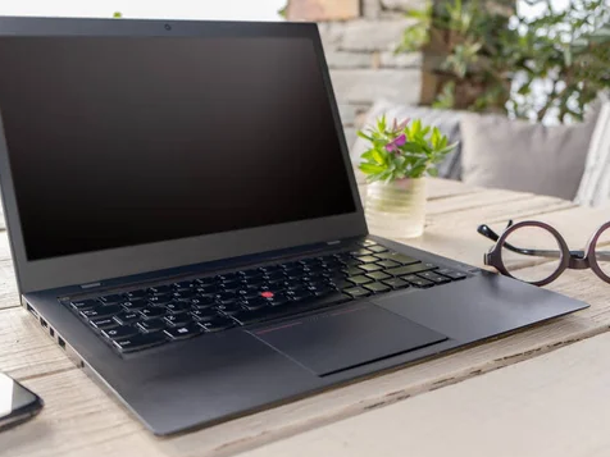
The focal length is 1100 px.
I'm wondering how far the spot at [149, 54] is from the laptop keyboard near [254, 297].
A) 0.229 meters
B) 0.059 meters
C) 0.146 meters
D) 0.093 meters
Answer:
A)
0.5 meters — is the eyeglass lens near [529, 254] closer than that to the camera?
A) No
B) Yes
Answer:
A)
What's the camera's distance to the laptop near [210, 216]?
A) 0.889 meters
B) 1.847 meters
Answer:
A)
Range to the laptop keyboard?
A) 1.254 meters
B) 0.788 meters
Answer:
B)
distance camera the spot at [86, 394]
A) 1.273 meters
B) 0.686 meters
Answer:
B)
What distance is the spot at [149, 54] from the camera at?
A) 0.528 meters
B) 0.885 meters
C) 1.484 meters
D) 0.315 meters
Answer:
B)
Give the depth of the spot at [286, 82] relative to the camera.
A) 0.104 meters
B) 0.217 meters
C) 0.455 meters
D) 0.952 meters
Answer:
D)
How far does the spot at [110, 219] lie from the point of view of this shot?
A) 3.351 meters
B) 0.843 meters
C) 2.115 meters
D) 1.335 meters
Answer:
B)
